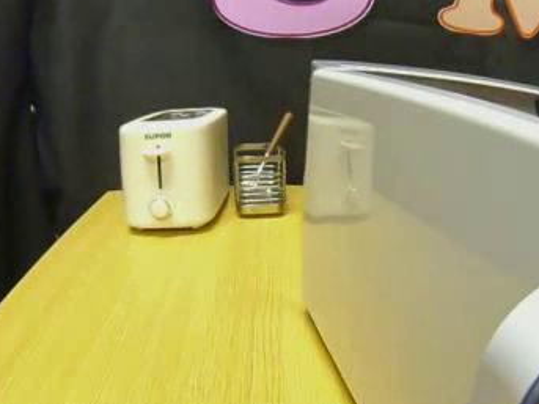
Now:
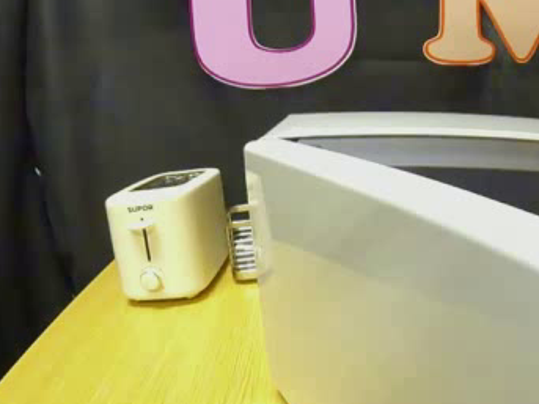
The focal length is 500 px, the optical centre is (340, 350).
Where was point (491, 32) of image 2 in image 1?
[502, 7]
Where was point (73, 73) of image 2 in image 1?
[85, 9]
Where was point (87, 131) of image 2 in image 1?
[91, 68]
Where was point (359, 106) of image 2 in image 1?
[371, 60]
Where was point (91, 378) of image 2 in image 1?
[104, 301]
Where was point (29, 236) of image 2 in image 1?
[18, 171]
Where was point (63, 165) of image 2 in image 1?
[63, 101]
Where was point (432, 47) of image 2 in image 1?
[446, 15]
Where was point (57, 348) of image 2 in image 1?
[60, 274]
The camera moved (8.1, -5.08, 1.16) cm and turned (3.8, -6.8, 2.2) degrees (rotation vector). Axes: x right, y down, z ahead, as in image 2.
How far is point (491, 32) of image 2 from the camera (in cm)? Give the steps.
Same point in image 1: (502, 7)
Lens distortion: too large to triangulate
Estimated depth ≈ 61.7 cm
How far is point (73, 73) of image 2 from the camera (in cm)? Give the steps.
Same point in image 1: (85, 9)
Lens distortion: too large to triangulate
Estimated depth ≈ 64.8 cm
